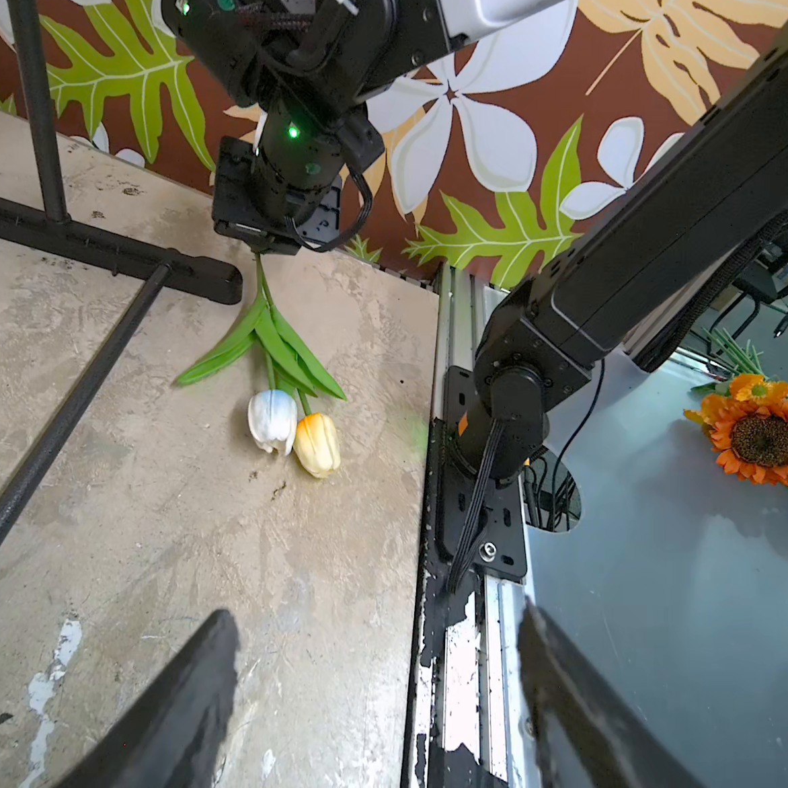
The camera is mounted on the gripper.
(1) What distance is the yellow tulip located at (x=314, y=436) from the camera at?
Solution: 340 millimetres
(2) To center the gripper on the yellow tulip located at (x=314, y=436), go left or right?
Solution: left
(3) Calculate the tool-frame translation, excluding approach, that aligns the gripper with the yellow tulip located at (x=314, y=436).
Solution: 52 millimetres left / 103 millimetres down
